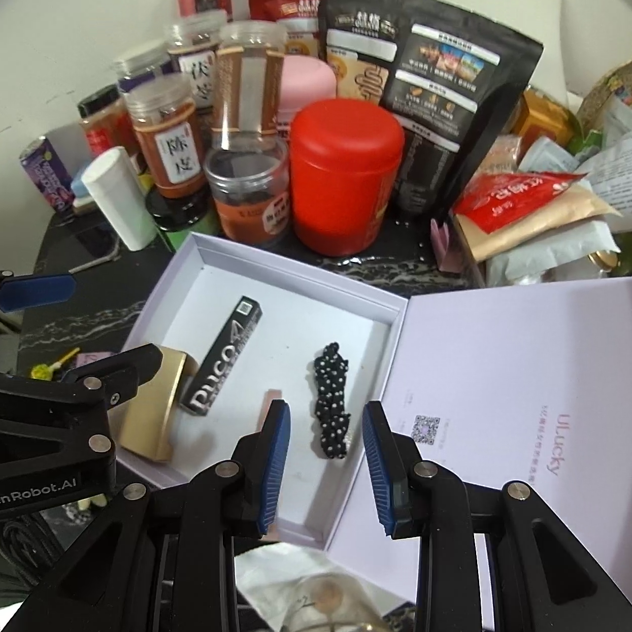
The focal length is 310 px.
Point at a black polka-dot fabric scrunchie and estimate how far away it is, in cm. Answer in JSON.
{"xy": [331, 368], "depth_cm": 27.1}
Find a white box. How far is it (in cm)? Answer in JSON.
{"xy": [491, 393], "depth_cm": 17.0}
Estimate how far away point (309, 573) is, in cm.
21.8
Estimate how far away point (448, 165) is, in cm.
26.6
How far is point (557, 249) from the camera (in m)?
0.232
